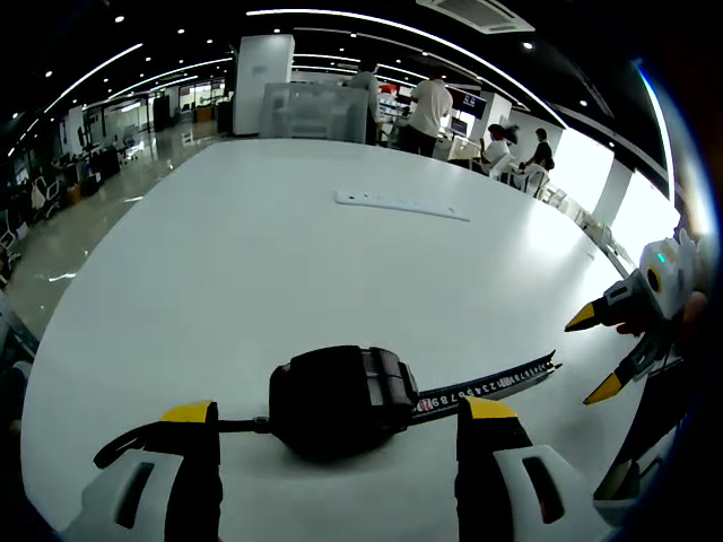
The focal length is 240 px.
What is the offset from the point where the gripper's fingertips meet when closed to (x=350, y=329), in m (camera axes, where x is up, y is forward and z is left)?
(0.019, 0.096, 0.002)

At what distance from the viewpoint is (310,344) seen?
7.67 inches

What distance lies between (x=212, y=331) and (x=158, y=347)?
0.06 metres

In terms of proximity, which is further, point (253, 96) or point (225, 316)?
point (253, 96)

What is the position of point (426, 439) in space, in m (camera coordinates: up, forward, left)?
(-0.117, 0.147, -0.058)

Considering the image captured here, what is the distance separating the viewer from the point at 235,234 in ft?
0.94

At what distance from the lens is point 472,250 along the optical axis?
334 mm

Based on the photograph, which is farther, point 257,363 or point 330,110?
point 330,110

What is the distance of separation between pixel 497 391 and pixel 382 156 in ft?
2.18

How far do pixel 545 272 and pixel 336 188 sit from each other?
0.42 meters

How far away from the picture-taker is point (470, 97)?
357.6cm

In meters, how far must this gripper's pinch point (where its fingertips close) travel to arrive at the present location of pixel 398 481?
0.09

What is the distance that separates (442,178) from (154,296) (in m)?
0.67

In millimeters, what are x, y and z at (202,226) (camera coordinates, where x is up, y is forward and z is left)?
(85, 293, 211)

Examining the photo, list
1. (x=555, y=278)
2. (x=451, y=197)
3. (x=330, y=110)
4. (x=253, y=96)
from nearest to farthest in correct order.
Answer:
1. (x=555, y=278)
2. (x=451, y=197)
3. (x=330, y=110)
4. (x=253, y=96)

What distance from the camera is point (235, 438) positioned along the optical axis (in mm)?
131

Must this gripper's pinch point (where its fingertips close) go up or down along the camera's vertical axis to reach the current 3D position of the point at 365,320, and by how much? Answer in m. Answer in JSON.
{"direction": "up", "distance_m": 0.026}

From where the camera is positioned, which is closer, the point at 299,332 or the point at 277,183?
the point at 299,332

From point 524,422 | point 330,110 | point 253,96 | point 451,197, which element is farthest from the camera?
point 253,96

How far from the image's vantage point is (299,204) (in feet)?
1.16

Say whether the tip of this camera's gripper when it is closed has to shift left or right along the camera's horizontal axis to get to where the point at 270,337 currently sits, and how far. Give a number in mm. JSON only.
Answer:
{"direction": "left", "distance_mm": 71}

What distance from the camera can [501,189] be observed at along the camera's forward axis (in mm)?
670

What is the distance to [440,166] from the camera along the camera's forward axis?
676mm

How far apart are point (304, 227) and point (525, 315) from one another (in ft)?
1.05

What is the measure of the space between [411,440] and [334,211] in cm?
31.3

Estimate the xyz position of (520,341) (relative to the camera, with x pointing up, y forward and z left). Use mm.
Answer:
(-65, 219, -197)

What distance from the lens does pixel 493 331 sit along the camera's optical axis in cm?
22.7
